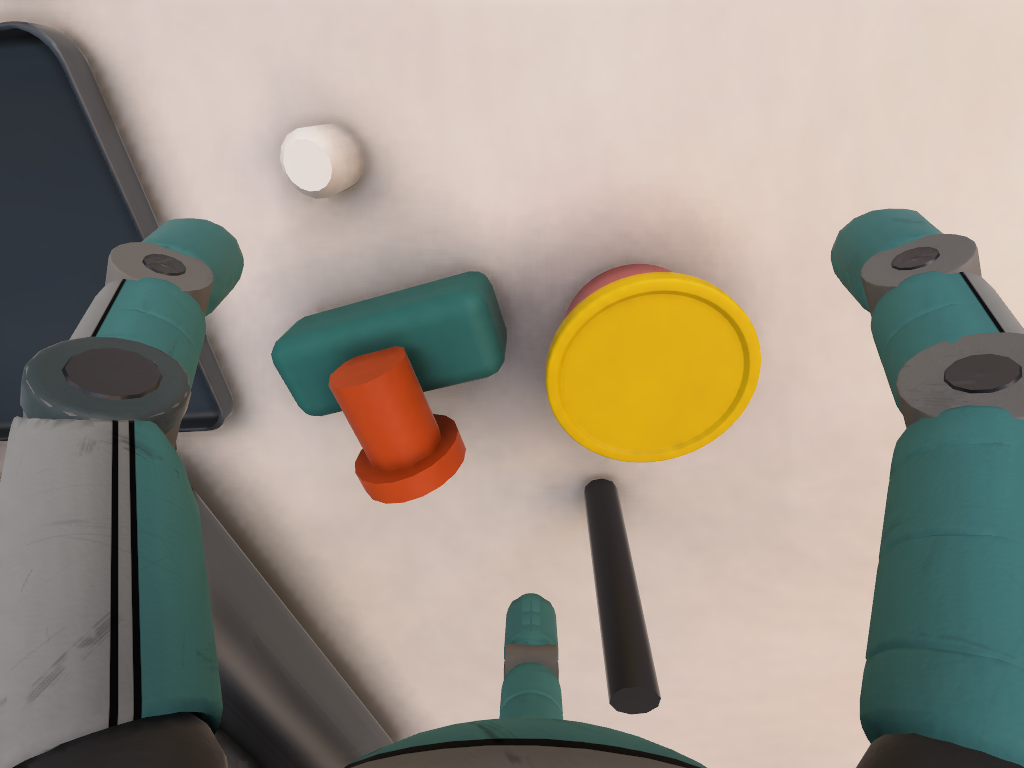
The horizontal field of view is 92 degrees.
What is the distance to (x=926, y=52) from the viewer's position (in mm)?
203

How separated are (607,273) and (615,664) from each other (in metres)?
0.180

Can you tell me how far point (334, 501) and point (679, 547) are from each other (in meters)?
0.244

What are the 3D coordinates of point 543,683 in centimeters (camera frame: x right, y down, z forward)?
(1.1, 10.4, 17.3)

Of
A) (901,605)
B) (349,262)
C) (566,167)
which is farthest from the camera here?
(349,262)

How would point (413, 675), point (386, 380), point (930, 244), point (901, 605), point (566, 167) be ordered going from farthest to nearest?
point (413, 675)
point (566, 167)
point (386, 380)
point (930, 244)
point (901, 605)

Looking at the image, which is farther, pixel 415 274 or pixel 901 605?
pixel 415 274

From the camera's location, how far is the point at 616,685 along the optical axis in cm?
21.2

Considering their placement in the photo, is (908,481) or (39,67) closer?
(908,481)

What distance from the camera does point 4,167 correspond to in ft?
0.781

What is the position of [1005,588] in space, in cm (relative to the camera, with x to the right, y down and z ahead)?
(5.5, 2.3, 5.5)

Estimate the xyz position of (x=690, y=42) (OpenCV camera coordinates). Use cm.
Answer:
(7.4, -14.1, 20.5)

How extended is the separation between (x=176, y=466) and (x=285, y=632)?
0.358m

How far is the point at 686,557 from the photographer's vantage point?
357 mm

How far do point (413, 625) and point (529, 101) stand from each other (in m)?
0.386

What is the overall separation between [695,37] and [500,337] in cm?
14.8

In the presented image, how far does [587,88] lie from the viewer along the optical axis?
0.215 m

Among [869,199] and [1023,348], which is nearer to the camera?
[1023,348]

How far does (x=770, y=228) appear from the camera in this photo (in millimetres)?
241

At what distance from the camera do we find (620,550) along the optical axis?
0.270 meters

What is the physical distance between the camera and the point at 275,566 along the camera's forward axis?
380mm

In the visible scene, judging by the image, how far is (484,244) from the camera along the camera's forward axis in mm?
250

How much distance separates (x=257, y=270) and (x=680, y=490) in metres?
0.284
